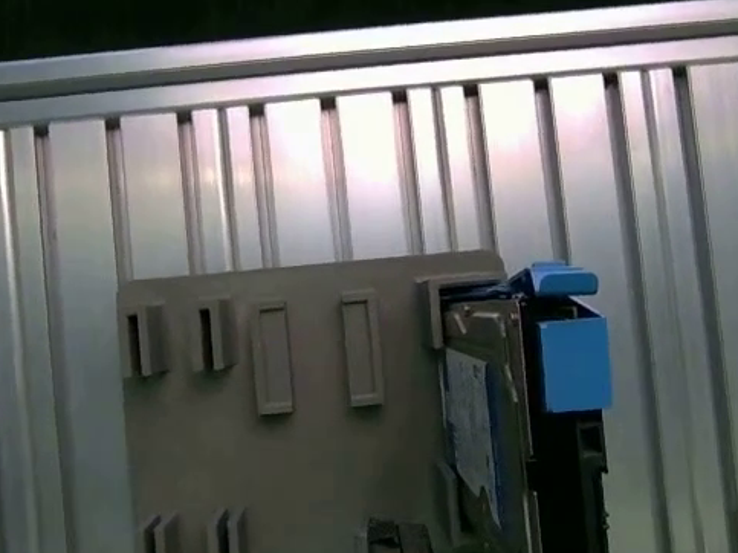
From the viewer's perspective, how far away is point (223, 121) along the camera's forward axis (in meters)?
0.33

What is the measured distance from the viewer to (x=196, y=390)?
1.033 feet

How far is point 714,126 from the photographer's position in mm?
341

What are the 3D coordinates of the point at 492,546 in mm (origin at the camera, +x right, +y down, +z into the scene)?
(46, 101, 225)

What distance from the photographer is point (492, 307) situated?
0.21 meters

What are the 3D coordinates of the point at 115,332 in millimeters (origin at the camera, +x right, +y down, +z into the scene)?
(-137, 30, 321)

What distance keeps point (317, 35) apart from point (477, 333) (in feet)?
0.65

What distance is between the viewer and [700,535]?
32.9cm

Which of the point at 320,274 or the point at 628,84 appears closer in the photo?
the point at 320,274

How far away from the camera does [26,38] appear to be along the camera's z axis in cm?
112.7

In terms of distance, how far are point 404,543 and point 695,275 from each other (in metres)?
0.26

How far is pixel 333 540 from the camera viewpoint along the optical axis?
31.4 centimetres

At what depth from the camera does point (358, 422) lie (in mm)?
316

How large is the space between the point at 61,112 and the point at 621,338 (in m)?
0.33

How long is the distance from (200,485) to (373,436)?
0.09 metres

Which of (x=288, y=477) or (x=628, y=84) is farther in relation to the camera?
(x=628, y=84)

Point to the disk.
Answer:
[480, 434]

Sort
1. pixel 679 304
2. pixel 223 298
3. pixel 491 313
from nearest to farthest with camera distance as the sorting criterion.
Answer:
pixel 491 313 → pixel 223 298 → pixel 679 304
